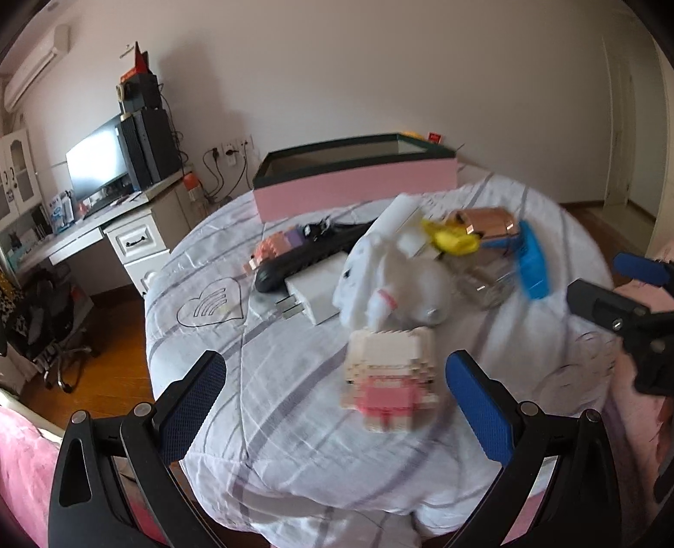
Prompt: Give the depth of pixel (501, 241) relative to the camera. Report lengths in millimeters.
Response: 181 millimeters

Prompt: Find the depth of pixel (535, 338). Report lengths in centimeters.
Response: 12 centimeters

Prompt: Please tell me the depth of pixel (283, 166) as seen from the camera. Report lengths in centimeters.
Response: 50 centimeters

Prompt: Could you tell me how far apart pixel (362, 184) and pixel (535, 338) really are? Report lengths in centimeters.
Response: 27 centimeters

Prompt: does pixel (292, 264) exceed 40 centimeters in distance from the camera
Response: No

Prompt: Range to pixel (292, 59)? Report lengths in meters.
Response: 1.02 meters

